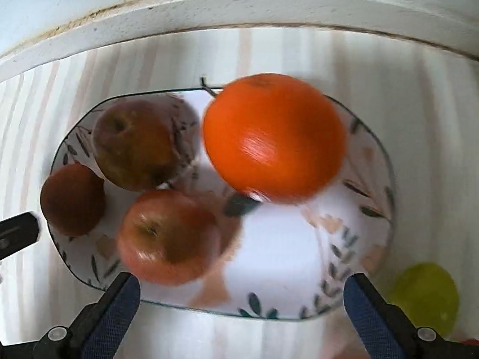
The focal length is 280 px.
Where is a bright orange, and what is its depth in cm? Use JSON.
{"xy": [272, 137], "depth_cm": 13.0}
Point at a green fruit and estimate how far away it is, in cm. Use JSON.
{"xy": [425, 291], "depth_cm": 13.8}
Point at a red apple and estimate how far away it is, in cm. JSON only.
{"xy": [168, 237], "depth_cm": 14.2}
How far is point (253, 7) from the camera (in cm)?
20.0
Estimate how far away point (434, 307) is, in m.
0.134
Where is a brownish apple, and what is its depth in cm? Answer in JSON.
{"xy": [136, 144], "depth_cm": 15.7}
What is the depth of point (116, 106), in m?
0.162
